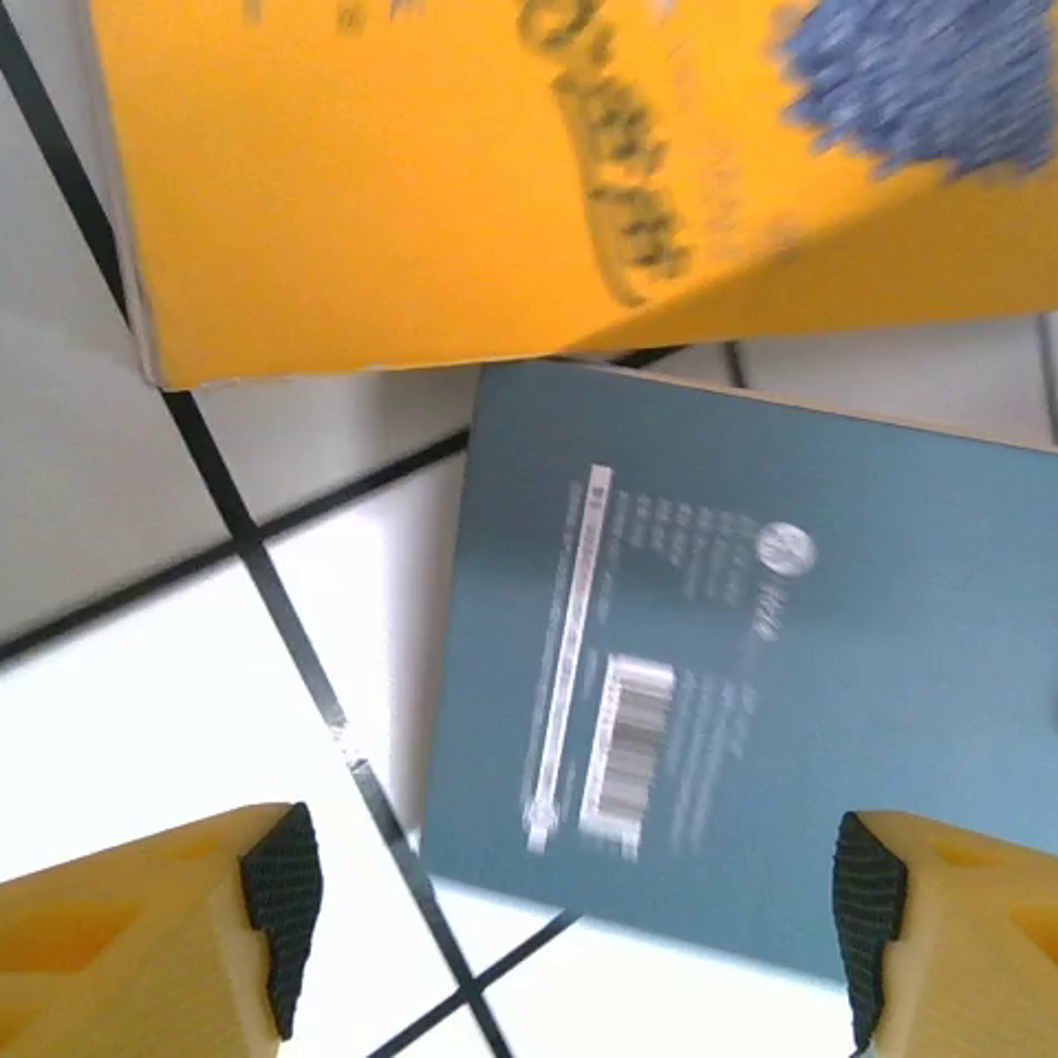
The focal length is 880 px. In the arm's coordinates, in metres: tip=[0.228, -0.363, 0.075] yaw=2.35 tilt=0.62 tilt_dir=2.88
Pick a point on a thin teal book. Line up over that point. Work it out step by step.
Thin teal book: pixel (810, 662)
Going straight down, the gripper lands at: (369, 678)
Gap right in the picture ≈ 0.049 m
Gap up in the picture ≈ 0.009 m
Picture right, in the arm's axes = (cos(yaw), sin(yaw)) = (cos(2.35), sin(2.35)) = (-0.703, 0.711)
Picture up, in the arm's axes = (-sin(yaw), cos(yaw)) = (-0.711, -0.703)
Move = gap right * picture right + gap up * picture up = 0.049 * (-0.703, 0.711) + 0.009 * (-0.711, -0.703) = (-0.041, 0.029) m
Target = tip + move = (0.228, -0.363) + (-0.041, 0.029) = (0.187, -0.334) m
Distance to move = sqrt((-0.041)^2 + 0.029^2) = 0.050 m
Lined up before moving (within 0.02 m)? 0.050 >= 0.02, so no
